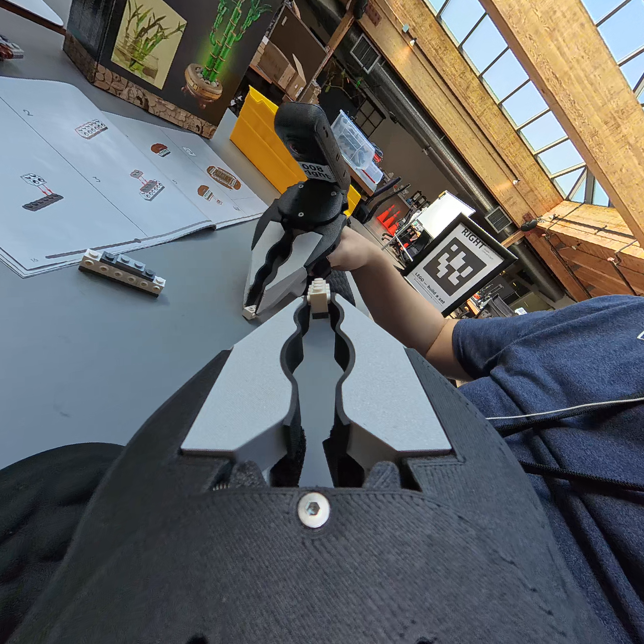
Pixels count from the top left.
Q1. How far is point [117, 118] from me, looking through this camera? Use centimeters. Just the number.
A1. 31.8

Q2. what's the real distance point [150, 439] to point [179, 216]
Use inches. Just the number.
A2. 10.7

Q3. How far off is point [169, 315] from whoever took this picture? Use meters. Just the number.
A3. 0.205

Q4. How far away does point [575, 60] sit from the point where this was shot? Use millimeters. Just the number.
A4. 3115

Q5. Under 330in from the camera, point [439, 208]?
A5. Yes.

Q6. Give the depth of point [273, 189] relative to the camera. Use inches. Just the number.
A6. 22.7

